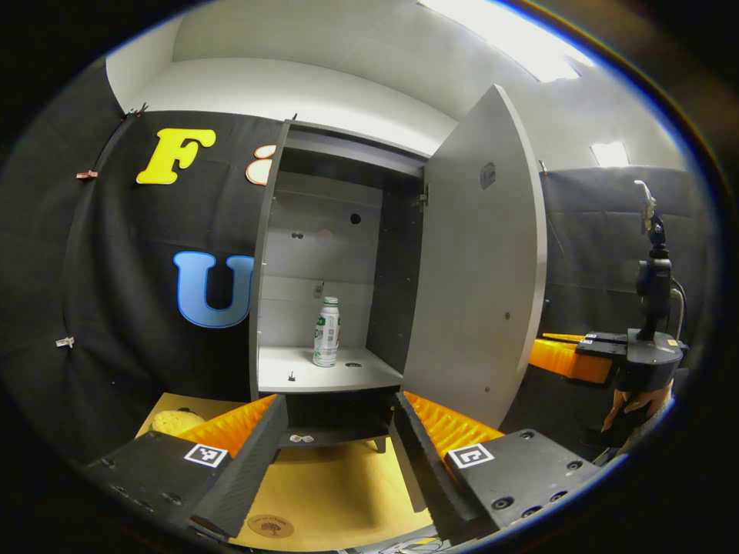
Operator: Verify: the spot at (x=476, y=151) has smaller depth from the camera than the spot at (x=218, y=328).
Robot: yes
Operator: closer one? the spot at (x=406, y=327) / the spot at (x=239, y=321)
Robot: the spot at (x=406, y=327)
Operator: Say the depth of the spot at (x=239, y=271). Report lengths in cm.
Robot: ~80 cm
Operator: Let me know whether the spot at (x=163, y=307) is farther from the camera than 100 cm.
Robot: no
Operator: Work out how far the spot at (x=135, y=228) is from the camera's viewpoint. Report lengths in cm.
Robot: ~57 cm
